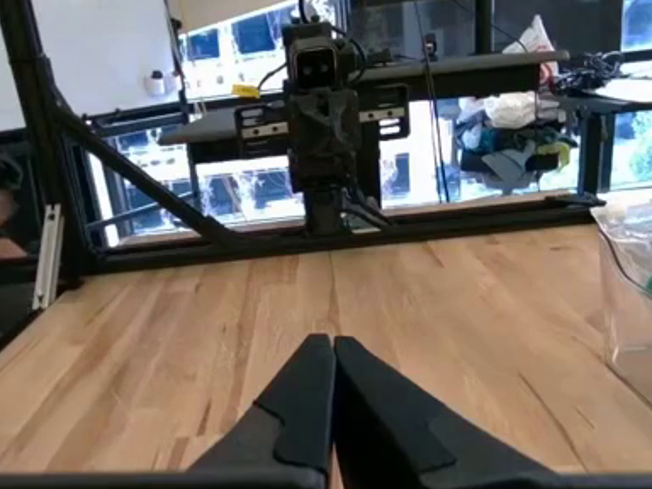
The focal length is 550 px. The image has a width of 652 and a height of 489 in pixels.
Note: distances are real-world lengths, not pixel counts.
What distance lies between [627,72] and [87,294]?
282.2cm

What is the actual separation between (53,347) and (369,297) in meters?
0.337

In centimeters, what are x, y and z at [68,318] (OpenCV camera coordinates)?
(-30.2, 8.7, 61.7)

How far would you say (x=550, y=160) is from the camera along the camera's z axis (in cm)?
305.2

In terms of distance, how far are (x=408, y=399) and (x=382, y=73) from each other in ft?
3.212

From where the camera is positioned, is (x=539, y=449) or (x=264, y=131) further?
(x=264, y=131)

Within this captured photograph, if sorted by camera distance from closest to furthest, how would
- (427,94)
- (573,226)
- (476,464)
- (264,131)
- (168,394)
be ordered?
(476,464) < (168,394) < (264,131) < (573,226) < (427,94)

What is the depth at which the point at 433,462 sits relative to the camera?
6.0 cm

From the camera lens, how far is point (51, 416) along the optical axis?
424 mm

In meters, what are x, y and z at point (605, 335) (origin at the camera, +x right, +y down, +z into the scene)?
(0.233, 0.077, 0.476)

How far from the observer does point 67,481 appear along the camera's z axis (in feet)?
0.111

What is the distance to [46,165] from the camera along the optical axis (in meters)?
0.709

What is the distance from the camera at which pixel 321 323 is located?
1.789 feet

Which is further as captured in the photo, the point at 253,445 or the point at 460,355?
the point at 460,355

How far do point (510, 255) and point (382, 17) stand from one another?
3.007m

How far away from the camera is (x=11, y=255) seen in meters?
0.820

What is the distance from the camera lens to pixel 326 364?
3.54 inches

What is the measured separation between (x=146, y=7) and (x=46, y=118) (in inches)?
107.72

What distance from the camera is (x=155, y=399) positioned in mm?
437

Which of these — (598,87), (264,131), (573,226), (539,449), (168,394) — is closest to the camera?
(539,449)

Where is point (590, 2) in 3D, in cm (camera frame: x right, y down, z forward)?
(152.0, -140.0, 334.7)

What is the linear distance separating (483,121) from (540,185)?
475mm

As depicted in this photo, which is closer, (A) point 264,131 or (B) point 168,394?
(B) point 168,394
